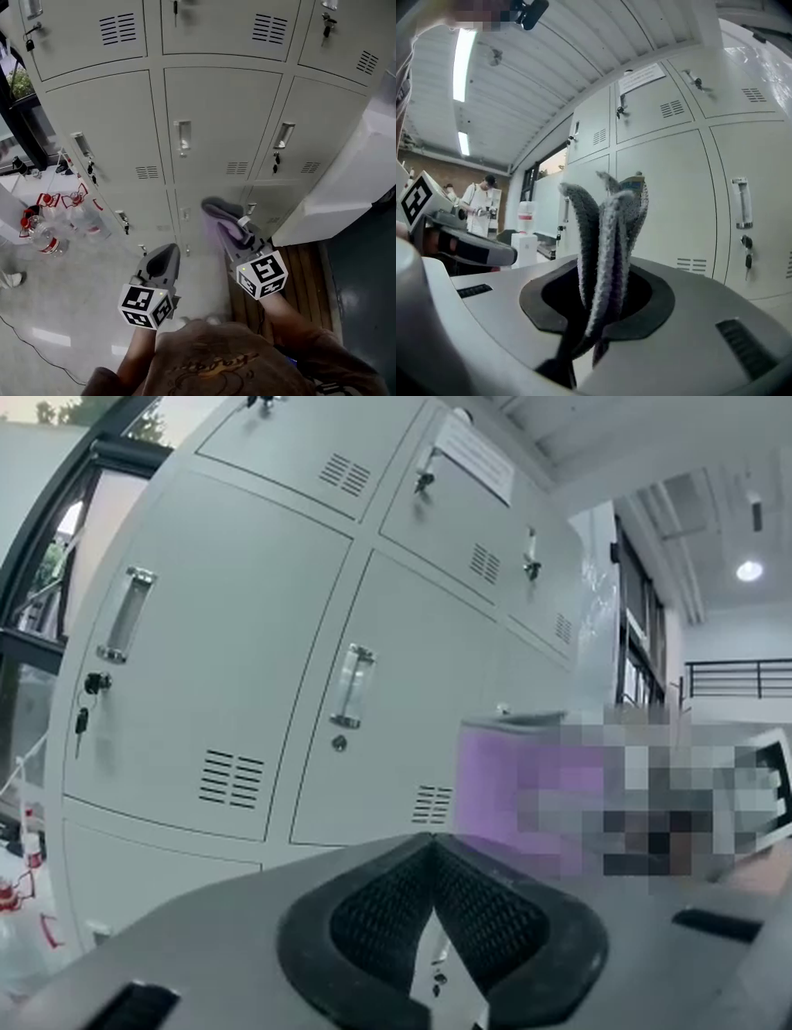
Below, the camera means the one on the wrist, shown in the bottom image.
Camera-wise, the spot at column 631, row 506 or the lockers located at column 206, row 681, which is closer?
The lockers located at column 206, row 681
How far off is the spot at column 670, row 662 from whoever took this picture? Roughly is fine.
3.78 m
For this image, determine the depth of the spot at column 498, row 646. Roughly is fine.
0.48 m
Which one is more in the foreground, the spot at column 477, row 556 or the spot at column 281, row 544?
The spot at column 281, row 544
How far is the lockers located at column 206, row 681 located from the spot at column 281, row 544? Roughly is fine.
0.19 m
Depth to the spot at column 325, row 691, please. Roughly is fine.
0.34 m
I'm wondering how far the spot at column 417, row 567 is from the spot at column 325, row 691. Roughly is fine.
0.24 m
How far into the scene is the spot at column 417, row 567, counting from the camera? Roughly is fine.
0.39 m
